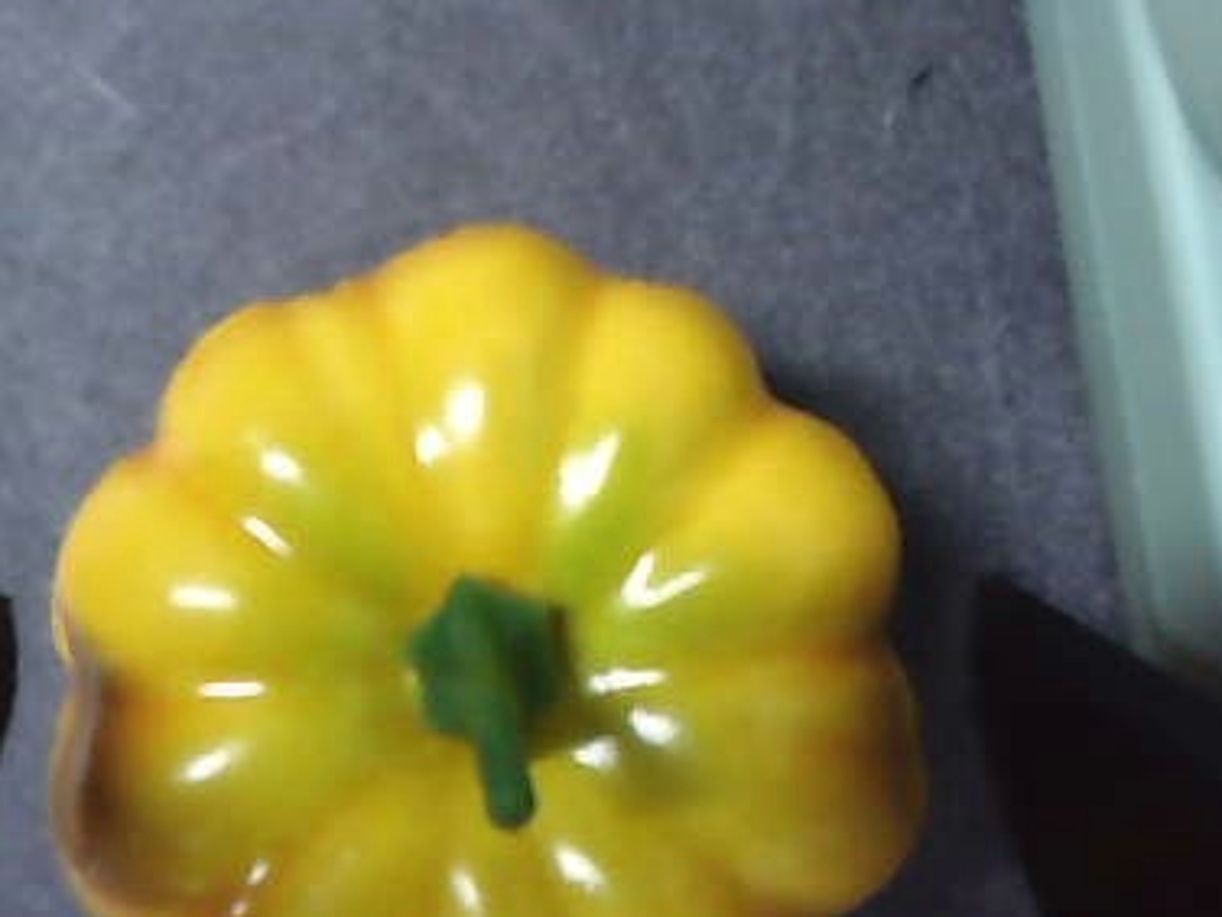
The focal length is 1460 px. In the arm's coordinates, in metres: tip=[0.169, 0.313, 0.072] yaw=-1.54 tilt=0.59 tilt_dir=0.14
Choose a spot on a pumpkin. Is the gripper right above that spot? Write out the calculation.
Pumpkin: at (492, 664)
Spot straight below the gripper: (502, 633)
Offset right in the image: about 0.000 m
Offset up in the image: about -0.002 m
Image right, in the arm's axes = (cos(yaw), sin(yaw)) = (cos(-1.54), sin(-1.54)) = (0.031, -1.000)
Image up, in the arm's axes = (-sin(yaw), cos(yaw)) = (1.000, 0.031)
Move = offset right * image right + offset up * image up = 0.000 * (0.031, -1.000) + (-0.002) * (1.000, 0.031) = (-0.002, 0.000) m
Goal = tip + move = (0.169, 0.313) + (-0.002, 0.000) = (0.167, 0.313) m
Distance to move = sqrt((-0.002)^2 + 0.000^2) = 0.002 m
Lined up (within 0.02 m)? 0.002 < 0.02, so yes
